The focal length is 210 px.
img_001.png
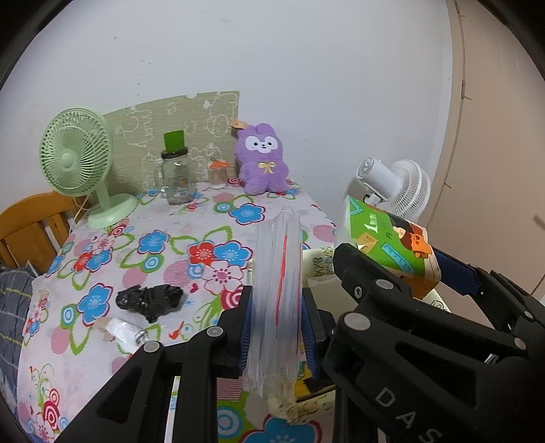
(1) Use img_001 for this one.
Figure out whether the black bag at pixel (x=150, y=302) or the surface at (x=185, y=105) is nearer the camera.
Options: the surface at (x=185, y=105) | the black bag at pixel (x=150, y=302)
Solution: the black bag at pixel (x=150, y=302)
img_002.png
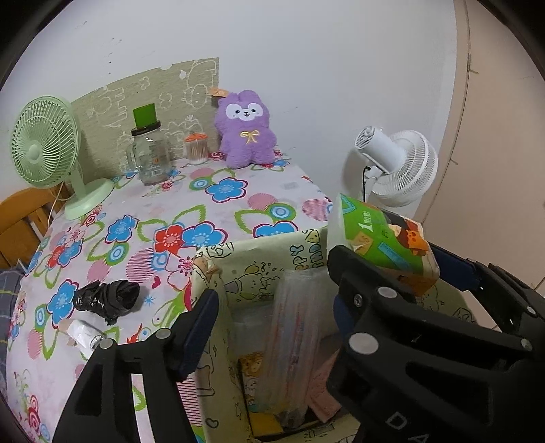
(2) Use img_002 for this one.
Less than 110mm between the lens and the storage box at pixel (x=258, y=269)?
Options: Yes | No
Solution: No
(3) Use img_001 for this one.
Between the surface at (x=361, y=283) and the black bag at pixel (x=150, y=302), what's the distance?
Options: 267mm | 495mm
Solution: 267mm
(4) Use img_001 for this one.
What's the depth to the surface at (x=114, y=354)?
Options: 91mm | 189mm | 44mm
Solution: 189mm
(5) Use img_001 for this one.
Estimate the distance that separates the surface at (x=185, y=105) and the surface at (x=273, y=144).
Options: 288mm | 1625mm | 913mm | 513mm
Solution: 288mm
